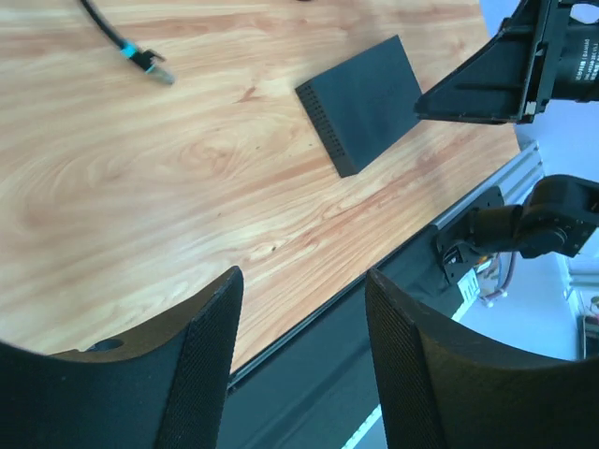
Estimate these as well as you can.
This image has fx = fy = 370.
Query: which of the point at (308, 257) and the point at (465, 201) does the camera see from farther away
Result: The point at (465, 201).
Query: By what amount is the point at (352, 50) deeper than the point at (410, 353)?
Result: 12.6 inches.
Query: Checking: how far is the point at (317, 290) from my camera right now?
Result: 13.6 inches.
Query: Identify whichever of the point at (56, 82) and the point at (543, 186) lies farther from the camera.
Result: The point at (543, 186).
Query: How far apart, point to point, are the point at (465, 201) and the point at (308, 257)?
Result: 11.6 inches.
